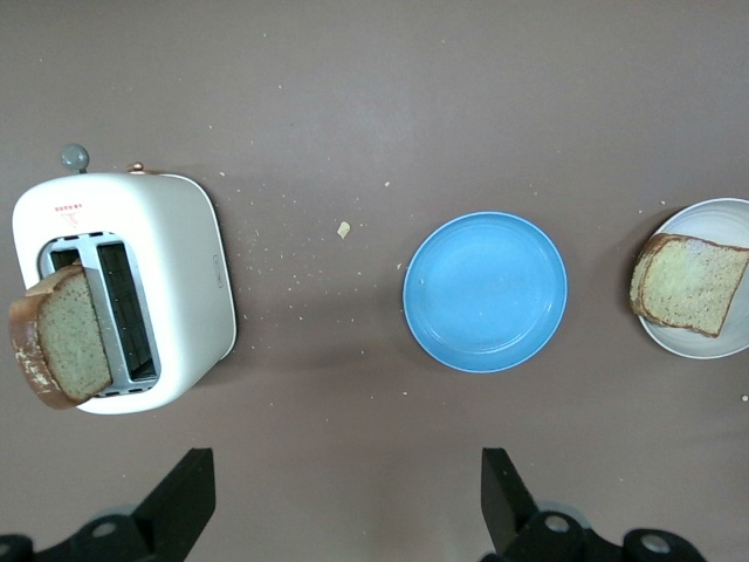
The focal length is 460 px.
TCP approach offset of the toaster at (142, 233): 24cm
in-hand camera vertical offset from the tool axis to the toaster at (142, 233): 9cm up
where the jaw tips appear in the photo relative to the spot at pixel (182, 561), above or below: above
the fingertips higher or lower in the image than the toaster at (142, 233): lower
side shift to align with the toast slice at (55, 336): 24cm to the left
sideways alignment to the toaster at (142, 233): 20cm to the left
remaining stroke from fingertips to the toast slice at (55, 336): 19cm
